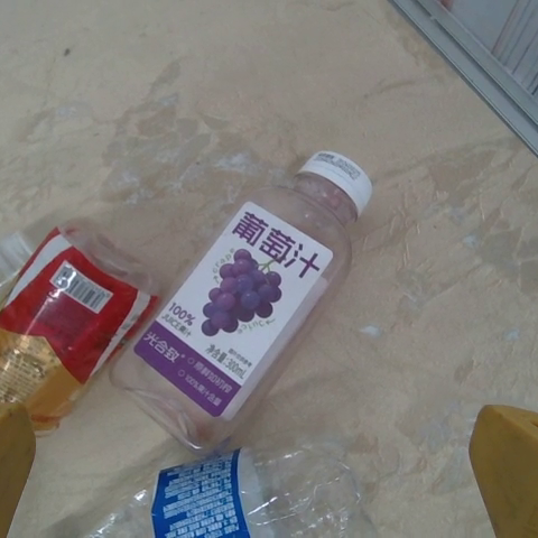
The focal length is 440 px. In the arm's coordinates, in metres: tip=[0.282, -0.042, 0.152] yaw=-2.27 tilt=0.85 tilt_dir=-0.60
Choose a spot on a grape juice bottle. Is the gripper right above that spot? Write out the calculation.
Grape juice bottle: pixel (214, 350)
Going straight down, the gripper lands at: (286, 433)
Error right in the picture ≈ -0.029 m
Error up in the picture ≈ 0.036 m
Picture right, in the arm's axes = (cos(yaw), sin(yaw)) = (cos(-2.27), sin(-2.27)) = (-0.644, -0.765)
Picture up, in the arm's axes = (-sin(yaw), cos(yaw)) = (0.765, -0.644)
Move = error right · picture right + error up · picture up = -0.029 · (-0.644, -0.765) + 0.036 · (0.765, -0.644) = (0.046, -0.001) m
Target = tip + move = (0.282, -0.042) + (0.046, -0.001) = (0.328, -0.043) m
Distance to move = √(0.046² + (-0.001)²) = 0.046 m
Lined up (within 0.02 m)? 0.046 ≥ 0.02, so no
